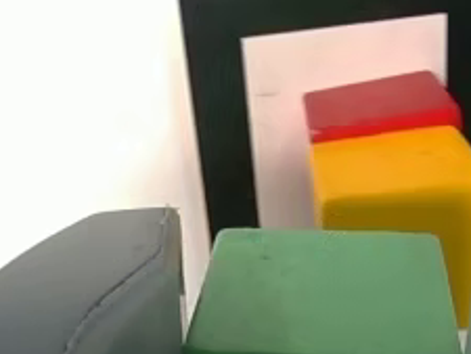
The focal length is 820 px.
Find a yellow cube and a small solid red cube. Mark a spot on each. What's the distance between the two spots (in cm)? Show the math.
Yellow cube: at (415, 179), depth ≈ 19.2 cm
Small solid red cube: at (415, 99), depth ≈ 23.0 cm
Offset in the image plane ≈ 3.0 cm
Depth offset = 23.0 - 19.2 = 3.8 cm
Distance = √(offset in the image plane² + depth offset²) = √(3.0² + 3.8²) = 4.8 cm
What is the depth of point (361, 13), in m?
0.245
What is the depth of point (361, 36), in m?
0.249
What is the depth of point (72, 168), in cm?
27.6
